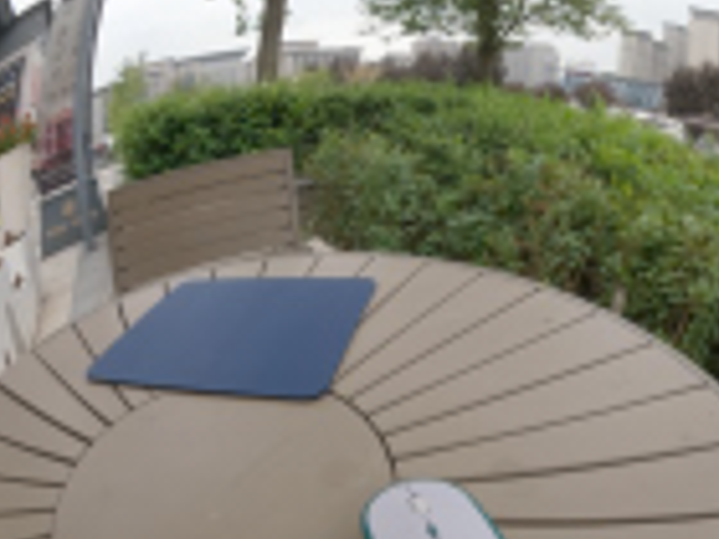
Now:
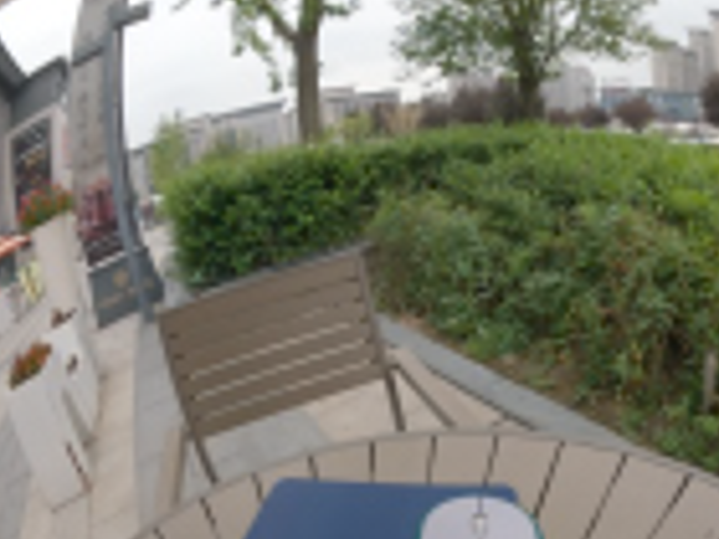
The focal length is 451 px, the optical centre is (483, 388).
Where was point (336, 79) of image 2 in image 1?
[301, 33]
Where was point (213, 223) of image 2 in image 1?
[162, 151]
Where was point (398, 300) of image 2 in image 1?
[327, 231]
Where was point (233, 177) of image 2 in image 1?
[187, 107]
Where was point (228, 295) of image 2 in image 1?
[168, 180]
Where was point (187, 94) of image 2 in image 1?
[156, 36]
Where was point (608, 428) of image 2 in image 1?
hidden
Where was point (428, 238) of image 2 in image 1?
[363, 175]
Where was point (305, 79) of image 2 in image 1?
[270, 24]
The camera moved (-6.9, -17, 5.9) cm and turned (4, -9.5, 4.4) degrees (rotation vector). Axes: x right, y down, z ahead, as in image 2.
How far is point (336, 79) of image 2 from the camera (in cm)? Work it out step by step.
Match in image 1: (301, 33)
Lens distortion: too large to triangulate
Depth by eye ≈ 401.9 cm
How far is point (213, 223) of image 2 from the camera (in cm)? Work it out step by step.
Match in image 1: (162, 151)
Lens distortion: too large to triangulate
Depth by eye ≈ 250.7 cm
